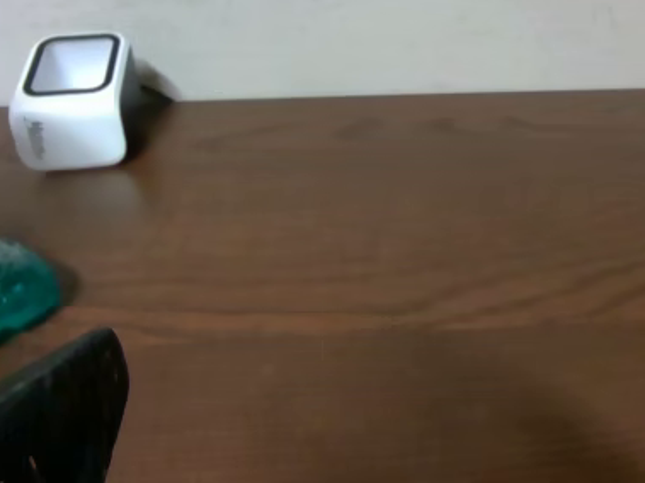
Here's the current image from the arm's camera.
> Which way, left or right, would I slide the gripper in a photo edit to move it away from the scanner?
right
> If you kept only the pixel columns with index above width / 2, would the scanner still be visible?
no
